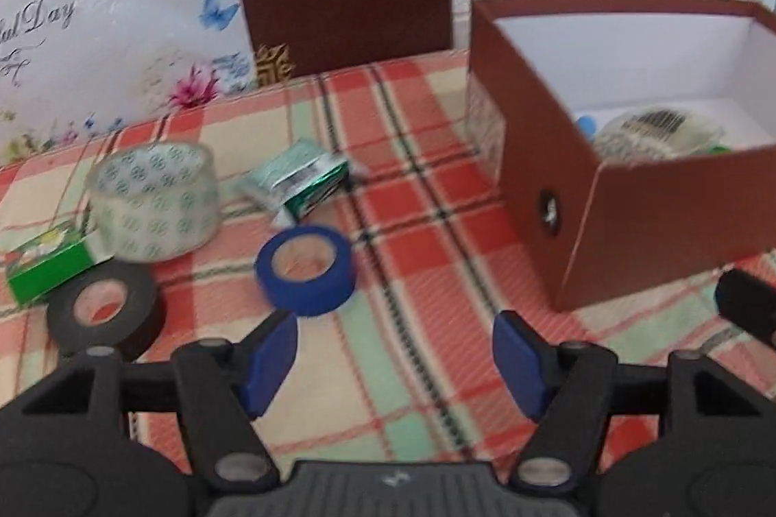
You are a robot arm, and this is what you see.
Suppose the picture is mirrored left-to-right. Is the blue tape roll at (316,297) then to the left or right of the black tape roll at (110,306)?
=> left
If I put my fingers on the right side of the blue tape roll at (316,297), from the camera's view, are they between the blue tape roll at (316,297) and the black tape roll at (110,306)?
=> no
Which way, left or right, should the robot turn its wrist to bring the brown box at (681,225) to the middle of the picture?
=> right
